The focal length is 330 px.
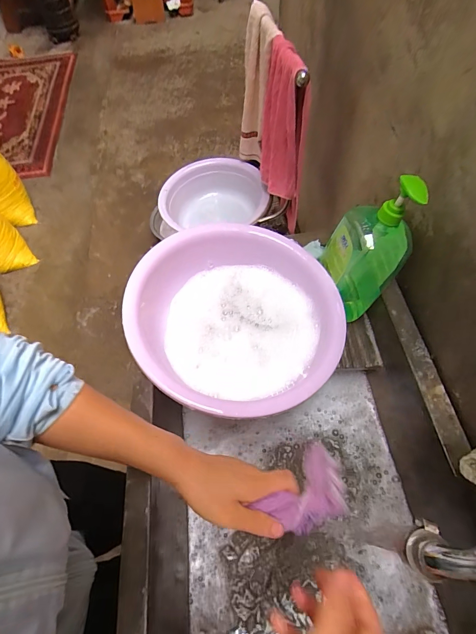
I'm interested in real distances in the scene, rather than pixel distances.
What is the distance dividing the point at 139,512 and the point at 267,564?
0.280 m

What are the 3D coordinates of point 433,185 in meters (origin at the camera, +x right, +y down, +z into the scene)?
(0.276, -0.186, 0.466)

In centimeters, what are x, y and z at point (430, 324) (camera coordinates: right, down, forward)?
(32.2, 1.3, 55.1)

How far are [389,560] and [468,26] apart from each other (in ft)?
2.555

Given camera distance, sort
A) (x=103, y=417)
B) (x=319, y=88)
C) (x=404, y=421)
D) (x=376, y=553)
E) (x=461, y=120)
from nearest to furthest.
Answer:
(x=103, y=417), (x=461, y=120), (x=376, y=553), (x=404, y=421), (x=319, y=88)

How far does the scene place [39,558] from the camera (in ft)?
0.734

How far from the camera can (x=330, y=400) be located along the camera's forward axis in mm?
702

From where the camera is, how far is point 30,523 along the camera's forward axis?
0.239m

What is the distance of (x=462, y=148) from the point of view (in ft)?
1.341

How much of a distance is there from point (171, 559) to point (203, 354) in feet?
1.213

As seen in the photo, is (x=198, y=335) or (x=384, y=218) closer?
(x=384, y=218)

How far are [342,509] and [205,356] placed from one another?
0.319 metres

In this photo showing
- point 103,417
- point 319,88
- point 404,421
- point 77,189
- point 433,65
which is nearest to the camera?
point 103,417

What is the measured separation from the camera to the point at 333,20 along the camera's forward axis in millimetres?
799

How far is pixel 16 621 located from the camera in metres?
0.198

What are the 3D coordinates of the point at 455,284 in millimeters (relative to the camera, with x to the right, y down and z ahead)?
(307, -47, 466)

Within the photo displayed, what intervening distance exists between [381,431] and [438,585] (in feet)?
0.818

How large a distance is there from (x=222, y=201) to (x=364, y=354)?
32.33 inches

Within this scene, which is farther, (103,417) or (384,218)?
(384,218)

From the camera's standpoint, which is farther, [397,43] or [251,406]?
[397,43]

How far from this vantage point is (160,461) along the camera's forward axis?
315 millimetres

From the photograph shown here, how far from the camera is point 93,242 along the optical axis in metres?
1.881

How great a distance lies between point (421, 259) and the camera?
1.776 ft
